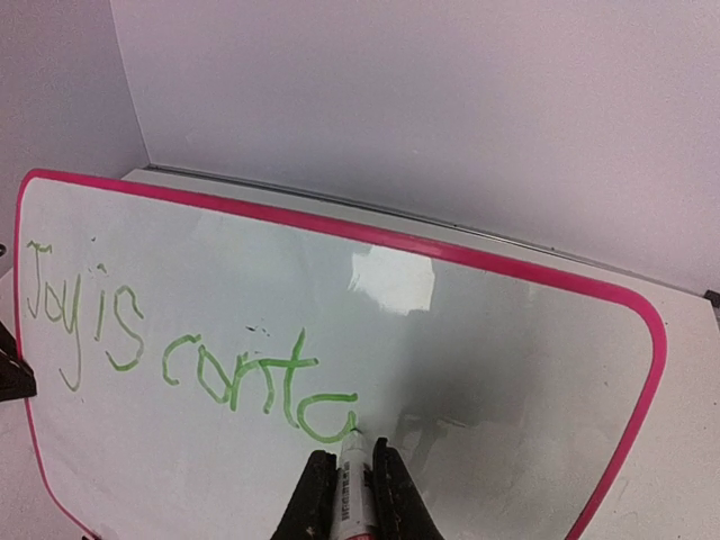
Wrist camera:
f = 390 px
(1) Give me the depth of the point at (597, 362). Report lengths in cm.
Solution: Around 11.4 centimetres
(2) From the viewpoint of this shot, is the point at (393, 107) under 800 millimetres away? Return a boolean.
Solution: True
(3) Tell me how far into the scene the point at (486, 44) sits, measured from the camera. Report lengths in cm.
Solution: Around 39.2 centimetres
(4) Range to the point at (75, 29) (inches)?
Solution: Around 20.2 inches
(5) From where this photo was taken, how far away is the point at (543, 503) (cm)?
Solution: Around 12.1 centimetres
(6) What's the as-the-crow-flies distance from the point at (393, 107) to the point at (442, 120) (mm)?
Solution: Around 71 millimetres
